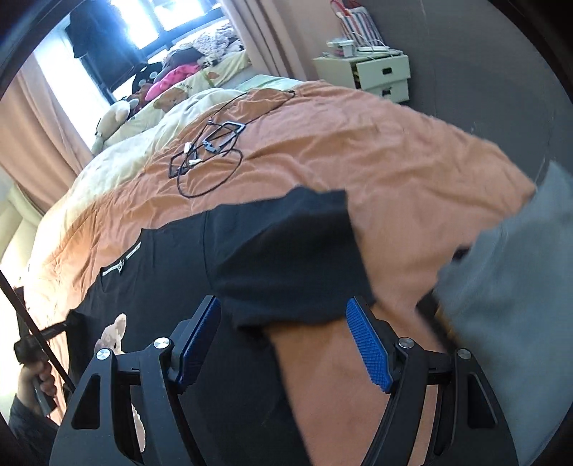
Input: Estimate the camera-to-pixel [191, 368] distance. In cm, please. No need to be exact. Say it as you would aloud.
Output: seven centimetres
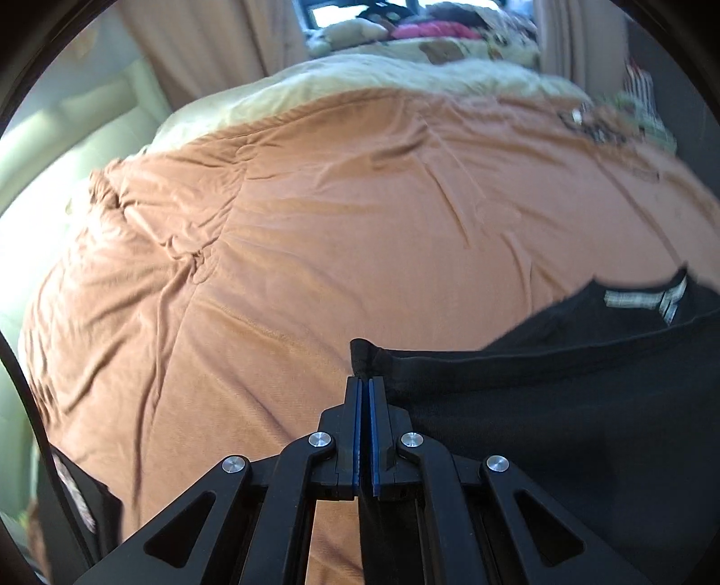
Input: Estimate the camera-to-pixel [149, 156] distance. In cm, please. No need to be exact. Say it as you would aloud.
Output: forty-six centimetres
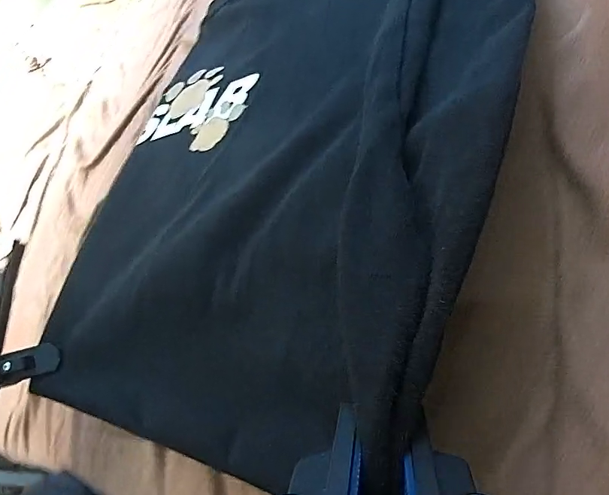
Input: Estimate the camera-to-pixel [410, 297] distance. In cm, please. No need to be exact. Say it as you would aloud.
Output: twelve centimetres
